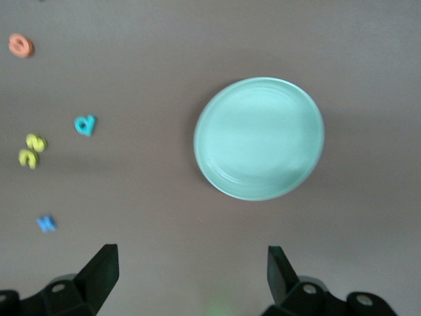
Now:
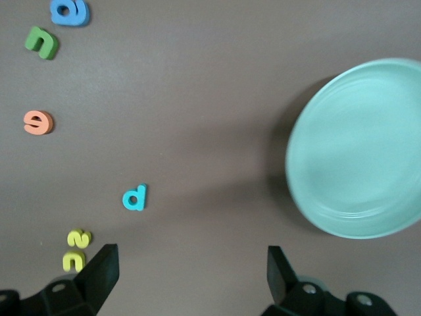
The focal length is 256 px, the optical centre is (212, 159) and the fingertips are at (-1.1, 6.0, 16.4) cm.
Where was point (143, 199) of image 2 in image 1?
[91, 128]
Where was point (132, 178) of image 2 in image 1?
[85, 108]
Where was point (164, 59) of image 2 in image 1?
[129, 28]
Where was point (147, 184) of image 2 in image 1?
[96, 116]
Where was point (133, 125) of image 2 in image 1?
[94, 70]
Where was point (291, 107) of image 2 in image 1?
[208, 95]
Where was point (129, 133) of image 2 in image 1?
[90, 75]
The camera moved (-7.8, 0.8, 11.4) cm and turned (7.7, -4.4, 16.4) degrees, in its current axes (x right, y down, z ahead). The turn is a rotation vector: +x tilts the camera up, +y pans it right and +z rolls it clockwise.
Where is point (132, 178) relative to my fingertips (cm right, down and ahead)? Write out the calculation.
Same point in image 1: (85, 108)
Lens distortion: small
Corrected for the turn = (85, 108) rotated by (-7.7, 4.4, -16.4) degrees = (105, 177)
Shift in x = 105 - 132 = -27 px
Pixels from centre = 105 - 212 = -107 px
Depth = (focal length * move right - pixels from centre * move ahead) / shift = (256 * (-7.8) - (-107) * 11.4) / (-27) = (-1996.8 - (-1219.8)) / (-27) = -777 / (-27) = 28.8 cm
Right of the camera = (x - centre x) * depth / focal length = (132 - 212) * 28.8 / 256 = -9.0 cm
Down from the camera = (y - centre y) * depth / focal length = (178 - 159) * 28.8 / 256 = 2.1 cm
From the fingertips = (right, down, depth) - fingertips = (-9.0, 2.1, 28.8) - (-1.1, 6.0, 16.4) = (-7.9, -3.9, 12.4) cm
Would closing now pinch that exact spot? no
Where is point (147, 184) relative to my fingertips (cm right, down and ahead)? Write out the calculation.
Same point in image 1: (96, 116)
Lens distortion: small
Corrected for the turn = (96, 116) rotated by (-7.7, 4.4, -16.4) degrees = (117, 182)
Shift in x = 117 - 147 = -30 px
Pixels from centre = 117 - 212 = -95 px
Depth = (focal length * move right - pixels from centre * move ahead) / shift = (256 * (-7.8) - (-95) * 11.4) / (-30) = (-1996.8 - (-1083)) / (-30) = -913.8 / (-30) = 30.5 cm
Right of the camera = (x - centre x) * depth / focal length = (147 - 212) * 30.5 / 256 = -7.7 cm
Down from the camera = (y - centre y) * depth / focal length = (184 - 159) * 30.5 / 256 = 3.0 cm
From the fingertips = (right, down, depth) - fingertips = (-7.7, 3.0, 30.5) - (-1.1, 6.0, 16.4) = (-6.6, -3.0, 14.1) cm
Would closing now pinch that exact spot? no
